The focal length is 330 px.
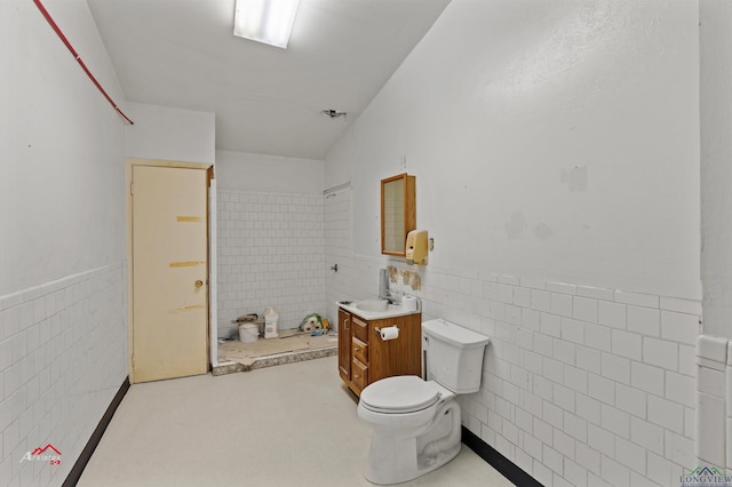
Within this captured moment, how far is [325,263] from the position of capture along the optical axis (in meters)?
4.89

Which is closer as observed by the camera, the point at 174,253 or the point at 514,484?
the point at 514,484

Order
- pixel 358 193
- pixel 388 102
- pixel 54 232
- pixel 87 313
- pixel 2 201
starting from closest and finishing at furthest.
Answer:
pixel 2 201
pixel 54 232
pixel 87 313
pixel 388 102
pixel 358 193

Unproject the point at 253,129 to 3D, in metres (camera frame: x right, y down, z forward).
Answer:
(-1.33, -1.34, 3.89)

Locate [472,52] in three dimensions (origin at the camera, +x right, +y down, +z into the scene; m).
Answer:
(0.69, -1.23, 2.12)

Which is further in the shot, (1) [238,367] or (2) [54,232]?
(1) [238,367]

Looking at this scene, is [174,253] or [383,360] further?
[174,253]

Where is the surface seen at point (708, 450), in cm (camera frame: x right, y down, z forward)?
(104, 63, 100)

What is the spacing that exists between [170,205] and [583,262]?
11.5 ft

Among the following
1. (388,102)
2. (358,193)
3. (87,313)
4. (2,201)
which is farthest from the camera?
(358,193)

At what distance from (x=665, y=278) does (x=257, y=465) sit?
2322 mm

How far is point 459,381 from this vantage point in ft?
6.64

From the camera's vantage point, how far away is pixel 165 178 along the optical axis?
3.30 metres

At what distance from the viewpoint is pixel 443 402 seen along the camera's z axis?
2035 millimetres

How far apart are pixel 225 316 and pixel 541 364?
12.5ft

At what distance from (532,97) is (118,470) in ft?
10.6

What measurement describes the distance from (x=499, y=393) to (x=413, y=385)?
515 millimetres

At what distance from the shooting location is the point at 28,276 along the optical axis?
1.42 m

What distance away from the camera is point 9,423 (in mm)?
1271

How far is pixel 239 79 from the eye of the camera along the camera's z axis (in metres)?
3.00

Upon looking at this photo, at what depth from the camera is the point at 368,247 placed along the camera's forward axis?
3.58m

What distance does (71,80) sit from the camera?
1861 millimetres

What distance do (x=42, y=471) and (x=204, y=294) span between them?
6.61 ft
